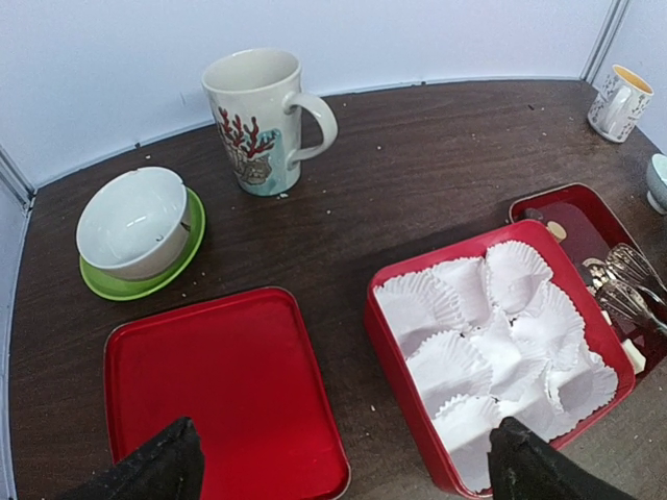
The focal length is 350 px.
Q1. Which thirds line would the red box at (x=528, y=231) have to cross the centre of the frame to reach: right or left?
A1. Left.

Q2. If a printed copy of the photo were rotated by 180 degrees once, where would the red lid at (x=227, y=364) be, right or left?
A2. Right.

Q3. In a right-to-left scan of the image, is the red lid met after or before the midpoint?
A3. After.

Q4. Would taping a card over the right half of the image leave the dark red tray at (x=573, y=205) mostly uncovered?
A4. No.

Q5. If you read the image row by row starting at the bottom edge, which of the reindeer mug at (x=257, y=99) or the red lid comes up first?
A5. The red lid.

